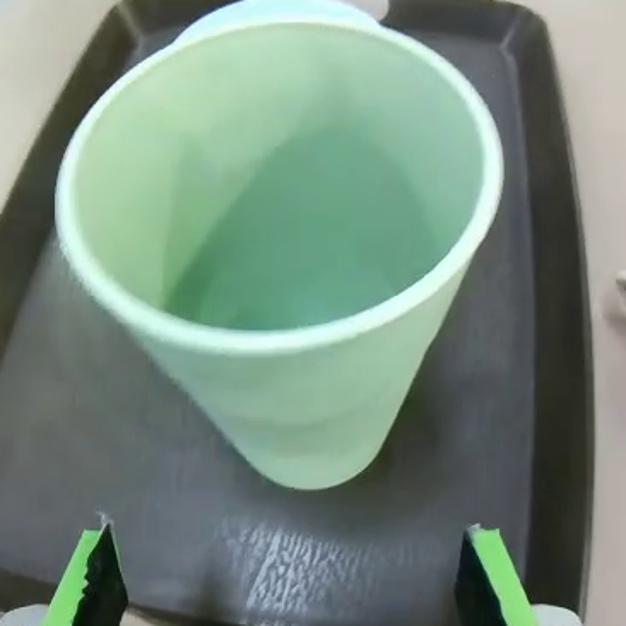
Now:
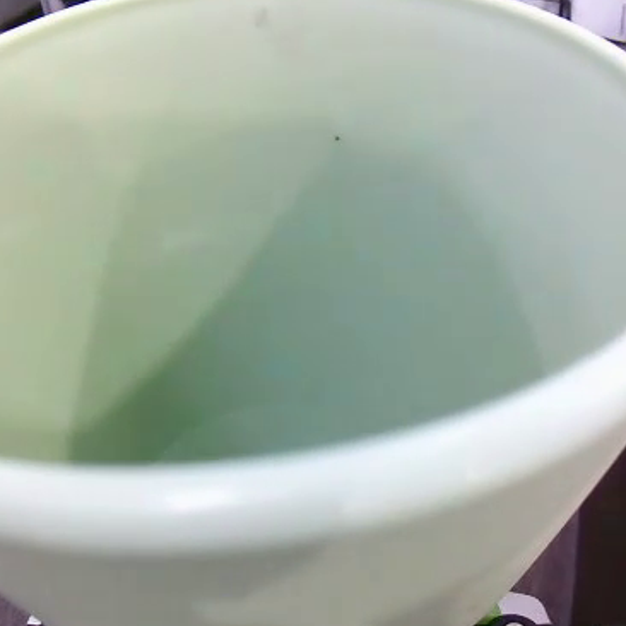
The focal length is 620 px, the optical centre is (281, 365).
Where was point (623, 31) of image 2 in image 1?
out of view
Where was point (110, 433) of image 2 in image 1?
[235, 254]
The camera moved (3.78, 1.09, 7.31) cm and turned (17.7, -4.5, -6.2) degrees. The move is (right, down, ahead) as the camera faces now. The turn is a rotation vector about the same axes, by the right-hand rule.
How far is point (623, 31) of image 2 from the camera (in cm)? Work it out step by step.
Same point in image 1: out of view, so can't triangulate
Estimated depth ≈ 263.7 cm
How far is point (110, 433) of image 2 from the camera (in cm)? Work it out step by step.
Same point in image 1: (235, 254)
Lens distortion: small
Without the rotation = (235, 254) rotated by (-17.7, 4.5, 6.2) degrees = (286, 445)
Parallax in x = 286 - 110 = 176 px
Pixels from centre = 286 - 281 = 5 px
Depth = (focal length * move right - pixels from centre * move ahead) / parallax = (620 * 3.78 - 5 * 7.31) / 176 = (2343.6 - 36.55) / 176 = 2307.05 / 176 = 13.1 cm
